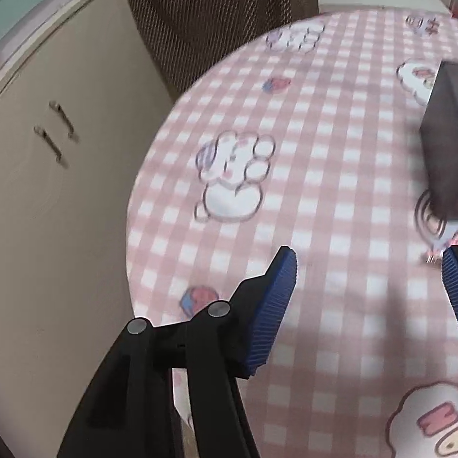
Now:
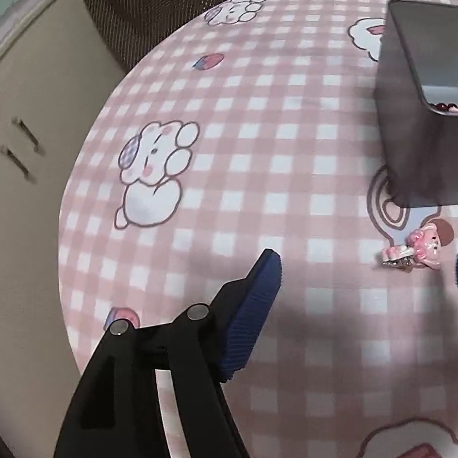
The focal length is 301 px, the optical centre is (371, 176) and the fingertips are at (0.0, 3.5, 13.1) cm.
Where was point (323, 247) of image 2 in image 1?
[381, 246]
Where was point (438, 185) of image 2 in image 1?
out of view
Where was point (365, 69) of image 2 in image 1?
[412, 107]
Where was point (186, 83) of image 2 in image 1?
[257, 101]
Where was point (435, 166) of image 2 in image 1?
out of view
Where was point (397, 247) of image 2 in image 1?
[436, 251]
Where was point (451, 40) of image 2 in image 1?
out of view
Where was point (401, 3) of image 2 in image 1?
[452, 65]
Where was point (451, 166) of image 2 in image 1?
out of view
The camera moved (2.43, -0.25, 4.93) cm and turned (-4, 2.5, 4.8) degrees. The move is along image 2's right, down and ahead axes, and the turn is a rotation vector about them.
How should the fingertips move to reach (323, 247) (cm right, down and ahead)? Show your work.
Match in image 1: (381, 246)
Lens distortion: small
Corrected for the turn = (381, 246) rotated by (4, -2.5, -4.8) degrees = (373, 224)
Parallax in x = 373 - 323 = 50 px
Pixels from centre = 373 - 371 = 2 px
Depth = (focal length * move right - pixels from centre * move ahead) / parallax = (301 * 2.43 - 2 * 4.93) / 50 = (731.43 - 9.86) / 50 = 721.57 / 50 = 14.4 cm
Right of the camera = (x - centre x) * depth / focal length = (323 - 371) * 14.4 / 301 = -2.3 cm
Down from the camera = (y - centre y) * depth / focal length = (247 - 176) * 14.4 / 301 = 3.4 cm
Offset = (right, down, depth) - fingertips = (-2.3, 3.4, 14.4) - (0.0, 3.5, 13.1) = (-2.3, -0.1, 1.3) cm
Would the fingertips close on that exact spot? maybe
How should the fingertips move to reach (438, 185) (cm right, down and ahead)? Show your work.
Match in image 1: out of view, so can't triangulate
Depth: about 13.9 cm
Right of the camera = (x - centre x) * depth / focal length = (438 - 371) * 13.9 / 301 = 3.1 cm
Down from the camera = (y - centre y) * depth / focal length = (185 - 176) * 13.9 / 301 = 0.4 cm
Offset = (right, down, depth) - fingertips = (3.1, 0.4, 13.9) - (0.0, 3.5, 13.1) = (3.1, -3.1, 0.8) cm
Would the fingertips close on that exact spot? no
